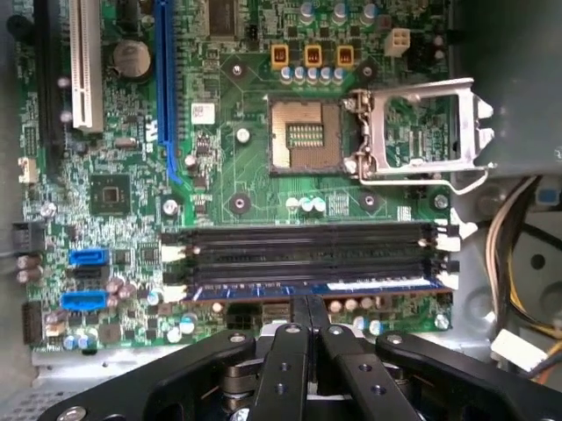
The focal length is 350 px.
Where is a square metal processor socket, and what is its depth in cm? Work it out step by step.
Position in the image: (305, 133)
Edges: (305, 101), (305, 174)
Span in pixels = 174 − 101 = 73 px
Actual span ≈ 4.1 cm
Distance from the camera = focal length × actual span / span in pixels = 350 × 4.1 / 73 = 19.7 cm
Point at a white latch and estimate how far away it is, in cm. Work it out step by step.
Position in the image: (174, 294)
Edges: (162, 294), (186, 294)
Span in pixels = 186 − 162 = 24 px
Actual span ≈ 1.2 cm
Distance from the camera = focal length × actual span / span in pixels = 350 × 1.2 / 24 = 17.5 cm
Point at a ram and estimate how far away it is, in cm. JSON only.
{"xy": [316, 288], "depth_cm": 18.6}
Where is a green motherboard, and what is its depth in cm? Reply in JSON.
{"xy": [133, 194], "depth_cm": 19.3}
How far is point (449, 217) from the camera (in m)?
0.206
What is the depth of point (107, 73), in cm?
18.9
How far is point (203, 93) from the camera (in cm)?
19.4
